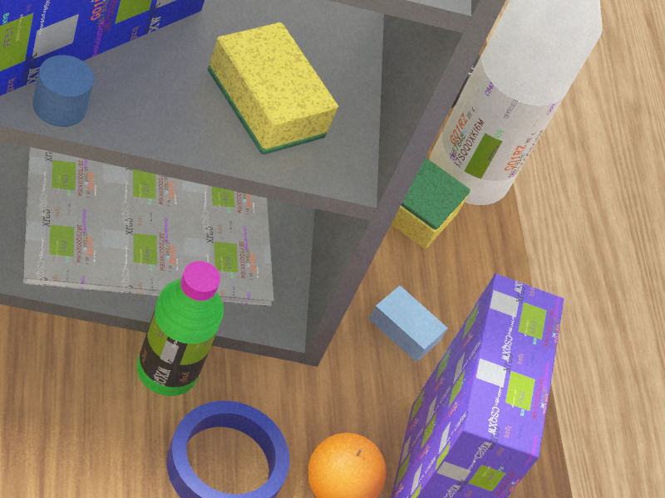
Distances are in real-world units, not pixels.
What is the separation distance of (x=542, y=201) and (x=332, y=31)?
64.17 inches

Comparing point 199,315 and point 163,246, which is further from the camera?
point 163,246

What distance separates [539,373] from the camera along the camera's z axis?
3.868ft

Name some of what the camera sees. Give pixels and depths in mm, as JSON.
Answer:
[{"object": "book", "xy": [140, 231], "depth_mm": 1386}, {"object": "cylinder", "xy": [62, 90], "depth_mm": 1137}]

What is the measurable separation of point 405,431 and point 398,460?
0.102ft

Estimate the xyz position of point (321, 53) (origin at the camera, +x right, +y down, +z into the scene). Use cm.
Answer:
(-0.9, -16.3, 128.7)

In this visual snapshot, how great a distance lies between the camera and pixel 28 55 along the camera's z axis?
3.768 ft

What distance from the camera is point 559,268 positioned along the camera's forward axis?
2.799m

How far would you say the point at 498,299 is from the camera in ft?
3.973

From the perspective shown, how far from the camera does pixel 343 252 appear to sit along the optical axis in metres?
1.293

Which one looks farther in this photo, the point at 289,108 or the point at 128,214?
the point at 128,214

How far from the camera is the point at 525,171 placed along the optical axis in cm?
291.9

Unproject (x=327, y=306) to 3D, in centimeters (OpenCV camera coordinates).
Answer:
(-0.4, 4.9, 131.1)

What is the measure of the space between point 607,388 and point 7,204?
1.527 meters

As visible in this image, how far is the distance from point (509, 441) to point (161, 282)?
1.236 feet

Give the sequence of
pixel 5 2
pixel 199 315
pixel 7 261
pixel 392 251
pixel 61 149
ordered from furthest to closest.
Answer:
pixel 392 251, pixel 7 261, pixel 199 315, pixel 61 149, pixel 5 2

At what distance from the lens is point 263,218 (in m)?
1.434

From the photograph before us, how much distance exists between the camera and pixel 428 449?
48.64 inches
